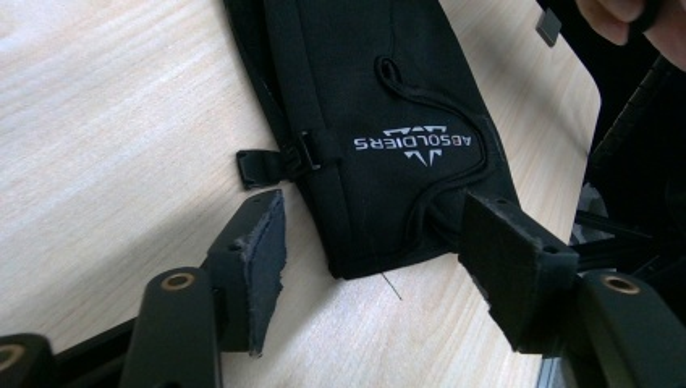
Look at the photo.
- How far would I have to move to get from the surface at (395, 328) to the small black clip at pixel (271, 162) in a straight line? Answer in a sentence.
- It comes to 7.8 centimetres.
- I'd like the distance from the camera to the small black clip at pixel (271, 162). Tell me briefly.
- 12.6 centimetres, roughly.
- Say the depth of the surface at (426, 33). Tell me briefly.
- Estimated at 17.7 centimetres.
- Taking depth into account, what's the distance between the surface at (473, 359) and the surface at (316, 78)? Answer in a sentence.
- They're about 13.2 centimetres apart.
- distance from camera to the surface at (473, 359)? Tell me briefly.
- Somewhere near 14.7 centimetres.
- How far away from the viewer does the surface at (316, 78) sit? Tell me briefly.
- 13.5 centimetres.
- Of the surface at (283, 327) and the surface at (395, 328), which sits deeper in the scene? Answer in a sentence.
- The surface at (395, 328) is more distant.
